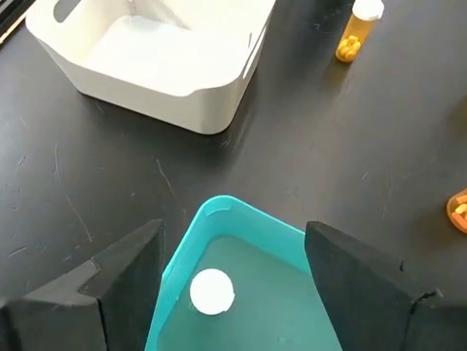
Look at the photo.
A point further along the ray from the bottle located at x=353, y=40 past the white cap located at x=212, y=295 lies on which side of the white cap located at x=212, y=295, right or left? Left
Working up from the photo's lower edge, would the white cap located at x=212, y=295 be met sooner than the bottle located at x=353, y=40? Yes
If a point cloud filter discards everything nearer than a cutoff distance, which of the white cap located at x=212, y=295 or the bottle located at x=353, y=40 could survive while the other is cut? The bottle
If you pan a magnifier upward starting at the photo's bottom edge, which of the bottle located at x=353, y=40 or the white cap located at x=212, y=295 does it pass over first? The white cap
For someone facing the camera, would it be right to tell them the white cap located at x=212, y=295 is on their right compared to the bottle located at x=353, y=40? Yes
